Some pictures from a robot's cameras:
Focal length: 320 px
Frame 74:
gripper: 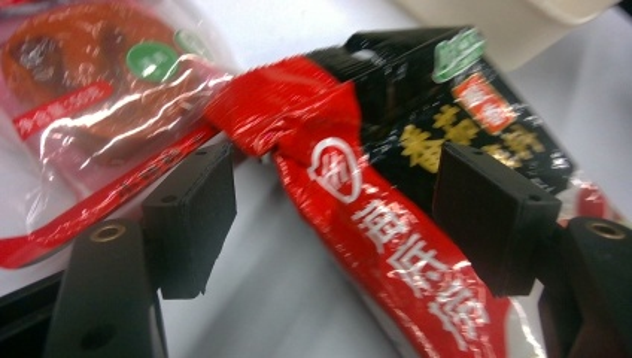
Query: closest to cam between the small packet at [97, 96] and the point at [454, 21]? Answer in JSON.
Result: {"result": "small packet at [97, 96]"}
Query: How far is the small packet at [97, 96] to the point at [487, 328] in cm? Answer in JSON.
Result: {"result_cm": 15.1}
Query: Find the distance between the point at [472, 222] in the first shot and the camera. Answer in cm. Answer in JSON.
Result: {"result_cm": 8.7}
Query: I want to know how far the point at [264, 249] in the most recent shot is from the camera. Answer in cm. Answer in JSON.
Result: {"result_cm": 12.5}
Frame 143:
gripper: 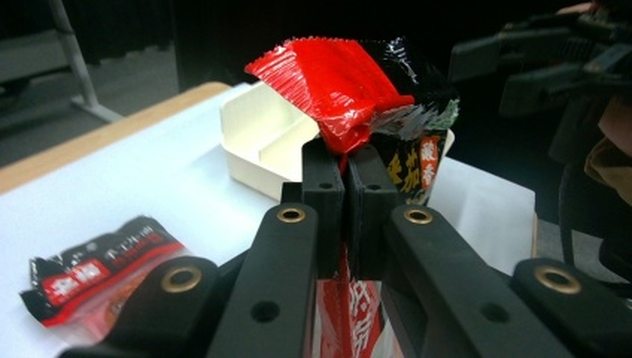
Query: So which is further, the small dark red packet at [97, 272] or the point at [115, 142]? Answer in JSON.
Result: {"result": "point at [115, 142]"}
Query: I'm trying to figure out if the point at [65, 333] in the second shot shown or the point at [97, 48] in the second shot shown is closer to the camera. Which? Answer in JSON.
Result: {"result": "point at [65, 333] in the second shot shown"}
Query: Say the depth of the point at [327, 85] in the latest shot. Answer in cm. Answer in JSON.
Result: {"result_cm": 10.2}
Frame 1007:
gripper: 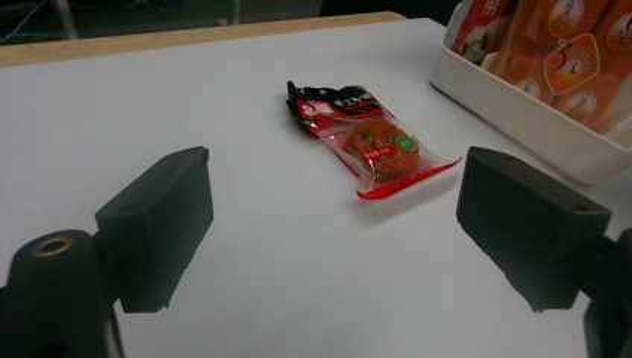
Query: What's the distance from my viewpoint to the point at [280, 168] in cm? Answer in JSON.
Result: {"result_cm": 25.2}
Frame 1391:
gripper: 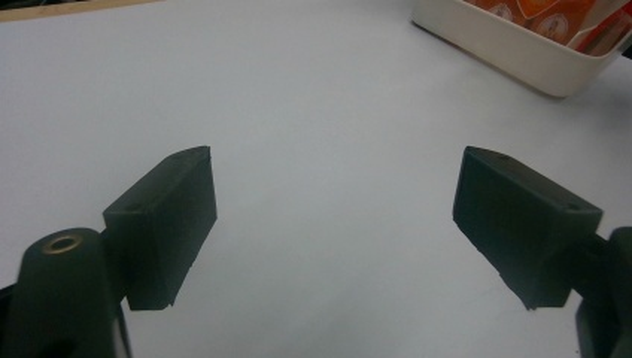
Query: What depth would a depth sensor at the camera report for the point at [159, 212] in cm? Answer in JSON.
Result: {"result_cm": 7.2}
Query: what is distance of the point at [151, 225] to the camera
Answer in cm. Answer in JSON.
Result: {"result_cm": 6.9}
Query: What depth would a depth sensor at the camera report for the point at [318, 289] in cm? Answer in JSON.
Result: {"result_cm": 17.1}
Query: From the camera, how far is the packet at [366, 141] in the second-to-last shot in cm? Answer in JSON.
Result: {"result_cm": 26.4}
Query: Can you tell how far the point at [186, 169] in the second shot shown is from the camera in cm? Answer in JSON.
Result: {"result_cm": 40.1}
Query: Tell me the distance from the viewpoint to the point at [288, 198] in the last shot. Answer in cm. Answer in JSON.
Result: {"result_cm": 20.8}
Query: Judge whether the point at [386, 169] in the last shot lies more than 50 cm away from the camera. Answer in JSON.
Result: {"result": false}
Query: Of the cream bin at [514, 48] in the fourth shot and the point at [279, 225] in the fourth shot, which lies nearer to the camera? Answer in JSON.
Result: {"result": "point at [279, 225] in the fourth shot"}
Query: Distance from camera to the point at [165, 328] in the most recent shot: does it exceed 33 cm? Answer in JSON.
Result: {"result": false}
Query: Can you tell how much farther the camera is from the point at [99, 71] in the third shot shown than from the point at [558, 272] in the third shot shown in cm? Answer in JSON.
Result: {"result_cm": 21.4}
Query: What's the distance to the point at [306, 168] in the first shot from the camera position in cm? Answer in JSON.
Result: {"result_cm": 11.9}
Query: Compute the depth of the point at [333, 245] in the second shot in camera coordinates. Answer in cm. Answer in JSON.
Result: {"result_cm": 8.7}
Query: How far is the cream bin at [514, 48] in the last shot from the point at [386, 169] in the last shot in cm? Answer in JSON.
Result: {"result_cm": 23.0}
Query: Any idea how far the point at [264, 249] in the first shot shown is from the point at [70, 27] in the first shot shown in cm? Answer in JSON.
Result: {"result_cm": 10.4}
